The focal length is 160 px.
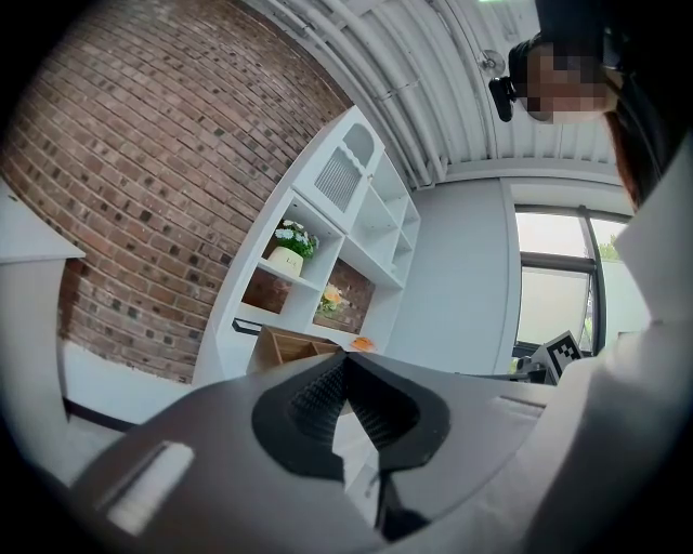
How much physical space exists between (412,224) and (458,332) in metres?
0.959

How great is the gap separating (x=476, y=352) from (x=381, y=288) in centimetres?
87.1

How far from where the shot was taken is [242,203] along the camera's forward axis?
634 mm

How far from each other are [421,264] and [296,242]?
1267 mm

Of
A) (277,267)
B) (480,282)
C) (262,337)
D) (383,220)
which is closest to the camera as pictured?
(262,337)

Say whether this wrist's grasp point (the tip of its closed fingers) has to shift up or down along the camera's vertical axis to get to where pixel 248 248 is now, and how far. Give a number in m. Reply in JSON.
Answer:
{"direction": "up", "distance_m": 0.134}

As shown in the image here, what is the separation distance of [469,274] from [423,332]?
2.025 feet

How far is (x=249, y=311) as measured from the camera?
62.9cm

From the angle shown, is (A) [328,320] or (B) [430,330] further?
(B) [430,330]

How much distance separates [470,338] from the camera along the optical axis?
988mm

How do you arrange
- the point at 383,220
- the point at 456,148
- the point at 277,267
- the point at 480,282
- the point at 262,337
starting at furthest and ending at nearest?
1. the point at 456,148
2. the point at 480,282
3. the point at 383,220
4. the point at 277,267
5. the point at 262,337

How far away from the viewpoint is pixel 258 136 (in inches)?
24.15

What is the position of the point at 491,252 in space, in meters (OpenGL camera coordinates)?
(1.230, 0.179, -1.115)

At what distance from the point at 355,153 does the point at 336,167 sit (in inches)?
7.17

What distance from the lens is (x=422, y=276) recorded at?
1411mm

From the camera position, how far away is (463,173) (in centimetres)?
144.6

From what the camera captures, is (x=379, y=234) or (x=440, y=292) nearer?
(x=379, y=234)

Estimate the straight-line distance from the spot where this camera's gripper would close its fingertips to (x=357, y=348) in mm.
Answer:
1047

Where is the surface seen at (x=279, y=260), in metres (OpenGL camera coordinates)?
(-0.227, 0.046, -0.538)

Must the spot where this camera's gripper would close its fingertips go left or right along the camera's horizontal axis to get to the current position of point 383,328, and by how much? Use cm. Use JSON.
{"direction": "right", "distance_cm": 26.6}

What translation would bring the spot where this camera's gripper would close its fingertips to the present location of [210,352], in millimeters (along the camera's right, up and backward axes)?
(-389, -168, -246)

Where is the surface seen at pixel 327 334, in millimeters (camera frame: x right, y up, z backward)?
(-114, -378, -966)

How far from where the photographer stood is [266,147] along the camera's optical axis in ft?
2.165

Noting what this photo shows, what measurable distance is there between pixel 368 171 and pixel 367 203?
205 millimetres

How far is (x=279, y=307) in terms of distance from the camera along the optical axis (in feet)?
2.708

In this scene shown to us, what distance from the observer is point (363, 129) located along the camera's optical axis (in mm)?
690

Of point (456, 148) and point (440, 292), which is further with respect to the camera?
point (456, 148)
